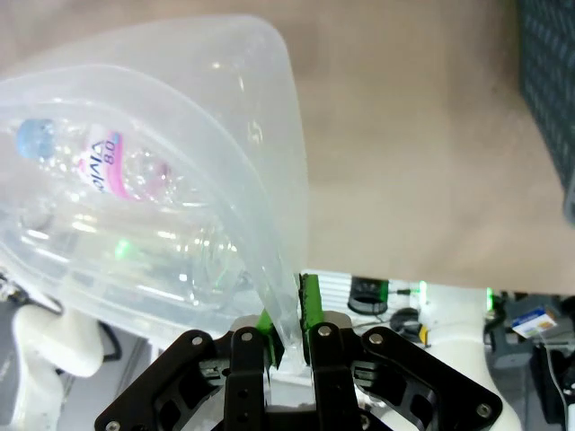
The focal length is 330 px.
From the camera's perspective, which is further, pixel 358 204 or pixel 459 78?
pixel 358 204

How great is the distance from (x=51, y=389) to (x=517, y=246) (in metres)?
0.97

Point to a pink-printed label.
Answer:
(108, 166)

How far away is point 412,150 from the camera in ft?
0.93

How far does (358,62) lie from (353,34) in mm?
24

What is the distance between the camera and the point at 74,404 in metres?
2.54

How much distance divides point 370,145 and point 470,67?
11.8 cm

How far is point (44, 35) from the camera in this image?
0.25 m

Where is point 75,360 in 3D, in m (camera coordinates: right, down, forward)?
(-0.451, 0.293, 0.546)

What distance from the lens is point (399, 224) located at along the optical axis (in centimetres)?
35.8

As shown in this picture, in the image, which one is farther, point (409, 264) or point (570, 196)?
point (409, 264)

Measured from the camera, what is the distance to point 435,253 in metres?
0.38

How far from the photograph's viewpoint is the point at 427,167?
29.3 centimetres

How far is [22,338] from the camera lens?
53.4 cm

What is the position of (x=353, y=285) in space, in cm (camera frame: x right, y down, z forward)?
(12.8, 12.2, 62.2)

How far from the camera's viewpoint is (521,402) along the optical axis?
6.478 ft

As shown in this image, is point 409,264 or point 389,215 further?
point 409,264

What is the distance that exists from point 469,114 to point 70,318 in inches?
30.42
